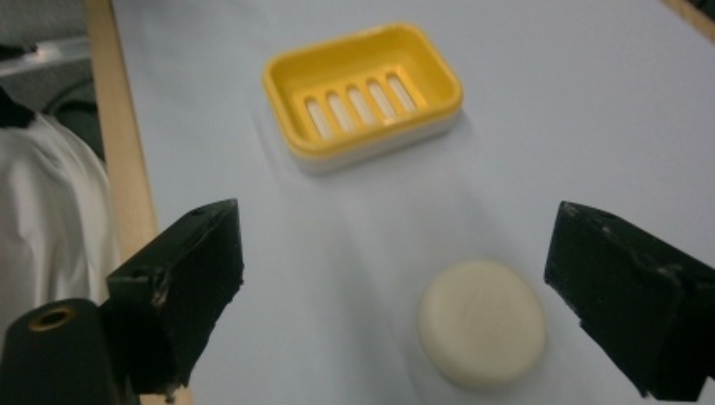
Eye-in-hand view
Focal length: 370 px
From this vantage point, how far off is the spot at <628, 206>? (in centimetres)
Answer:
26.3 centimetres
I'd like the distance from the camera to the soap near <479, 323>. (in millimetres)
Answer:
186 millimetres
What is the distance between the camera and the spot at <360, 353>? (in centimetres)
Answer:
21.2 centimetres
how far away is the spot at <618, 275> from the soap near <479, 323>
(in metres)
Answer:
0.126 metres
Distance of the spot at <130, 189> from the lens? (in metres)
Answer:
0.254 metres
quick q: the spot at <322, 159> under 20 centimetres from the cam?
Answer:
no
